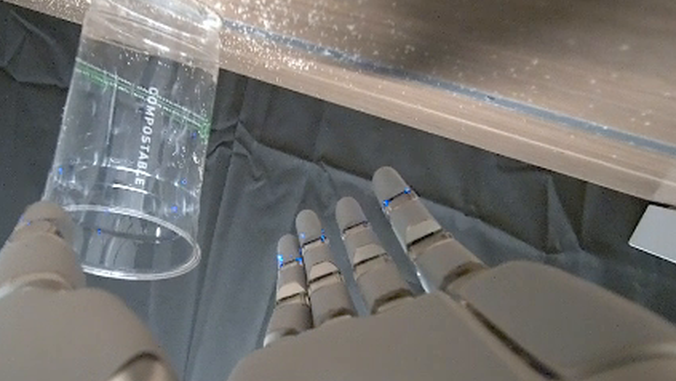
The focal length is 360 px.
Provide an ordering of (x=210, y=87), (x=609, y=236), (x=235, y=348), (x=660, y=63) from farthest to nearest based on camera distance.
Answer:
(x=235, y=348)
(x=609, y=236)
(x=210, y=87)
(x=660, y=63)

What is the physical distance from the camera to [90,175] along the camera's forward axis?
148mm

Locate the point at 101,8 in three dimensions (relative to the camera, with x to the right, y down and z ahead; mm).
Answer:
(-110, -77, 156)

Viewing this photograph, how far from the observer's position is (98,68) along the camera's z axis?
15.2 centimetres

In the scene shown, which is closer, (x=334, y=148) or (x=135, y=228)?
(x=135, y=228)

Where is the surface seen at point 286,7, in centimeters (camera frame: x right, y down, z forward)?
(-2.0, -6.1, 13.5)

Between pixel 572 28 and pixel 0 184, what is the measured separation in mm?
776

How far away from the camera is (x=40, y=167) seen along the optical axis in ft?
1.688

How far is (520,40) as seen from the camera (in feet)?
0.365

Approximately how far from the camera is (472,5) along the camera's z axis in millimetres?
97

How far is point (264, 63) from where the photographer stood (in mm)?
296

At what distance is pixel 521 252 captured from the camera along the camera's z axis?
45.4 centimetres

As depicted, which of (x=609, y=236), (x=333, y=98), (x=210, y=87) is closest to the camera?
(x=210, y=87)

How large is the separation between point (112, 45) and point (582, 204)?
0.474 metres

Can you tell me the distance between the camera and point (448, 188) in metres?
0.455

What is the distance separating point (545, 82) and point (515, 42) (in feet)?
0.115

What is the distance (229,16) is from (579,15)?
14.1 centimetres

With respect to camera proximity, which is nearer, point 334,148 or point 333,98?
point 333,98

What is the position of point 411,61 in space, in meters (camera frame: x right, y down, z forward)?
(0.028, -0.048, 0.161)

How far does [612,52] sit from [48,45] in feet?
2.154

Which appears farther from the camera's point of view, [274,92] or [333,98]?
[274,92]

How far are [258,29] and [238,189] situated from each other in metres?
0.313

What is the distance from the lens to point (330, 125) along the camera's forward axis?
1.499 feet
